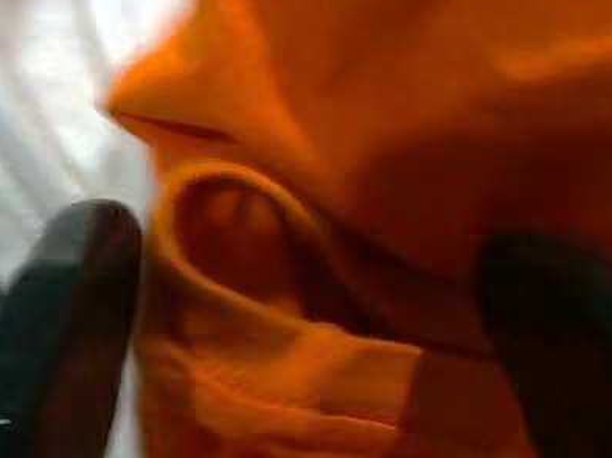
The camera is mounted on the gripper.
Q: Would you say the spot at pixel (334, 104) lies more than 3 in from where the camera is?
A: Yes
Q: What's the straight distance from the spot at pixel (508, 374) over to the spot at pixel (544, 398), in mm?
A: I'd say 8 mm.
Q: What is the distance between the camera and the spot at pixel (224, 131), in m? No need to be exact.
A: Estimated at 0.11 m.
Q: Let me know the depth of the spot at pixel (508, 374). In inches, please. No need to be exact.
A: It's roughly 4 in from the lens.
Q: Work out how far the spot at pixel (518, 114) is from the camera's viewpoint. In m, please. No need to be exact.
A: About 0.09 m from the camera.
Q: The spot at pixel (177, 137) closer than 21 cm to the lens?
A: Yes
